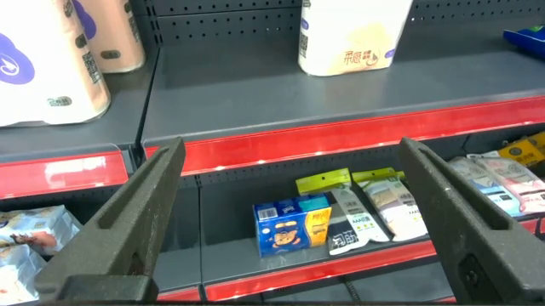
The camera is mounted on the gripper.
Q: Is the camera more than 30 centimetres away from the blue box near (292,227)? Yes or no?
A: Yes
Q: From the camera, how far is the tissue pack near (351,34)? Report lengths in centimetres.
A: Depth: 39.9 centimetres.
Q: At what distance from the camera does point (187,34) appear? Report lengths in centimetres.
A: Its depth is about 54.0 centimetres.
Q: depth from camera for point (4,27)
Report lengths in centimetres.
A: 28.7 centimetres.
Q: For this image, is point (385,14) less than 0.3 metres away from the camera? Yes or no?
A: No
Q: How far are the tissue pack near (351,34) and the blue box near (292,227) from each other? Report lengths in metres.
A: Close to 0.394 metres.
